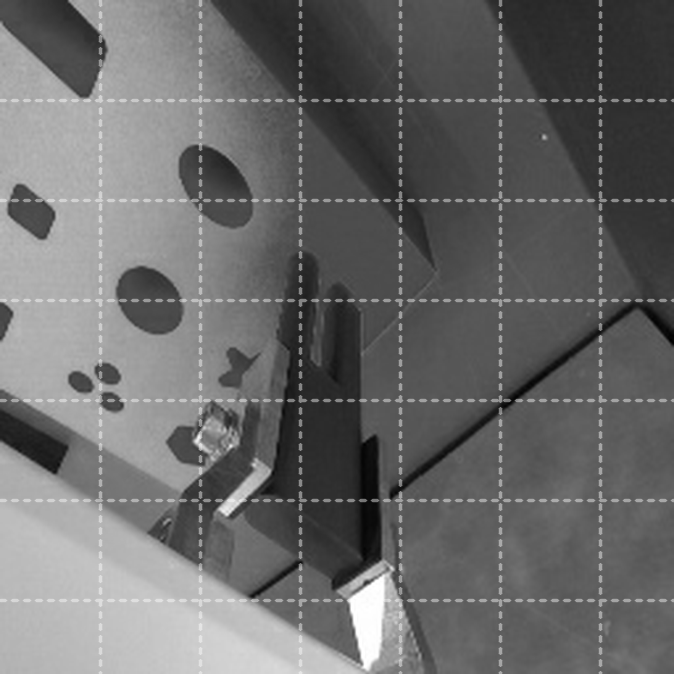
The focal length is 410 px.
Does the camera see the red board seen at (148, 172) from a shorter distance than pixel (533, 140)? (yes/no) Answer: yes
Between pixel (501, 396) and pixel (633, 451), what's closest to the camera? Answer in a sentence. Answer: Pixel (633, 451) is closer to the camera.
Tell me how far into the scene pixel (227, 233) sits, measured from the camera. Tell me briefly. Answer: Estimated at 0.207 meters.
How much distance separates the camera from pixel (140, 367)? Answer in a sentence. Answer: The camera is 0.250 meters from pixel (140, 367).
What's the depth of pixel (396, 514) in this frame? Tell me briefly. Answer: Close to 0.394 meters.
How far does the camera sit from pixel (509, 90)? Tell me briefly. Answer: Estimated at 0.224 meters.
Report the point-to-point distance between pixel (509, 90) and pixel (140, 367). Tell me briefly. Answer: Around 0.245 meters, point to point.
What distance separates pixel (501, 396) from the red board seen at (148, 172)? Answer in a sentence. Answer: The distance is about 0.285 meters.
